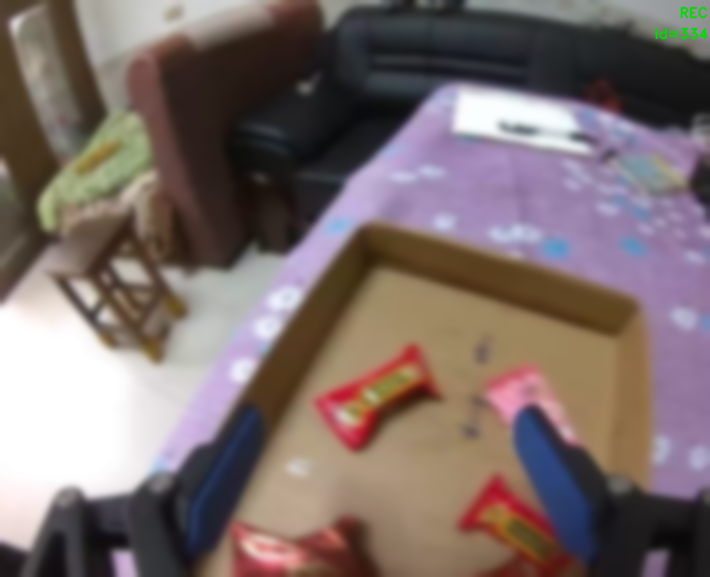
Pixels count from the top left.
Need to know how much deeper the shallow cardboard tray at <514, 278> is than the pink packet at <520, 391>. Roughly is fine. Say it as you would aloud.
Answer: Four centimetres.
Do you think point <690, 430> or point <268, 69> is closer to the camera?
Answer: Point <690, 430>.
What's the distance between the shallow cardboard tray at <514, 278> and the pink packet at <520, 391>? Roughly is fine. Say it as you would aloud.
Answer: Eight centimetres.
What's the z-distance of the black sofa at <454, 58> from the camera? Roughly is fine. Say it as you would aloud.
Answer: One hundred thirteen centimetres.
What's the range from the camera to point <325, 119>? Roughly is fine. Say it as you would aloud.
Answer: One hundred twenty centimetres.
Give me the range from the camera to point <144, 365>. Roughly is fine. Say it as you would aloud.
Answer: One hundred eighteen centimetres.
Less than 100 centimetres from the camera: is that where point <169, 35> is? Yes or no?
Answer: No.
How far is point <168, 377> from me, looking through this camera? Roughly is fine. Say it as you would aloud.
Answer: One hundred thirteen centimetres.
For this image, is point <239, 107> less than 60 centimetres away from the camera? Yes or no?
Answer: No.
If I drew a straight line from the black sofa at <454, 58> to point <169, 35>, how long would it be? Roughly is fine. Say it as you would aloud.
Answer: One hundred eighty-one centimetres.
